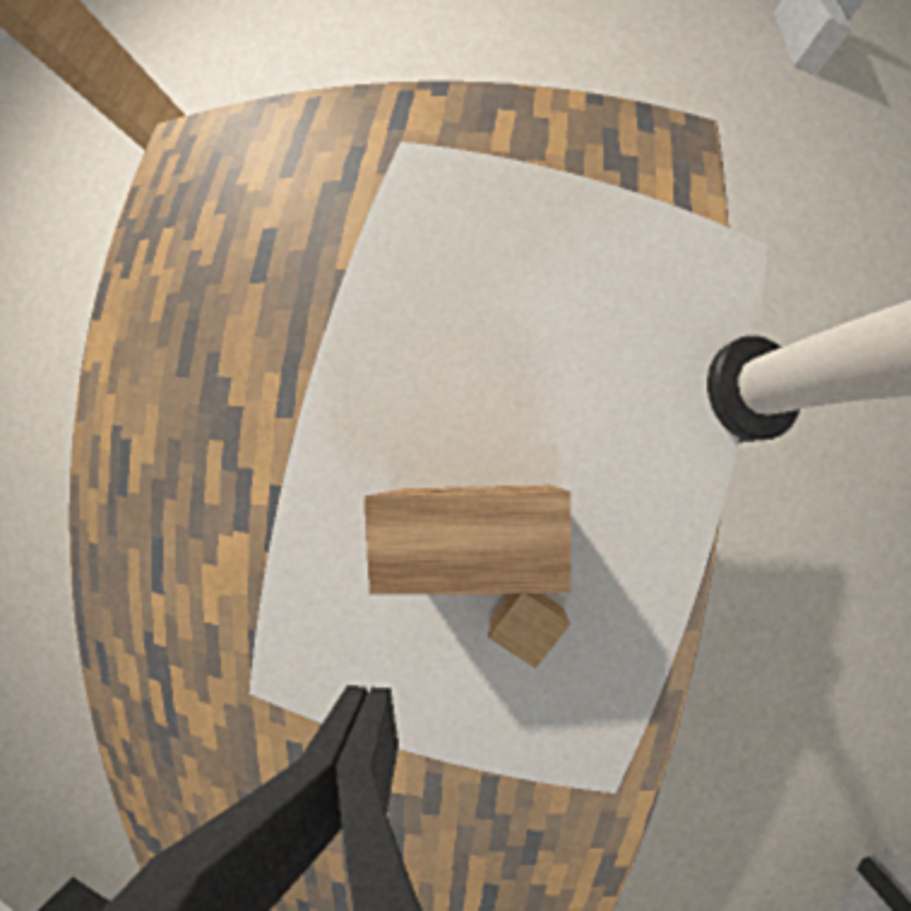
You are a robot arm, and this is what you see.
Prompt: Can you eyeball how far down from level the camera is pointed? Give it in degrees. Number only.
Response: 84

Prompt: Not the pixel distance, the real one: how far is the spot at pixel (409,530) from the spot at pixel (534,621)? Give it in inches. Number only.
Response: 5

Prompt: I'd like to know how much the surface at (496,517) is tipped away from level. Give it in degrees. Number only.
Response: 0

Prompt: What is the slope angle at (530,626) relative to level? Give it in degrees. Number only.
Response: 0

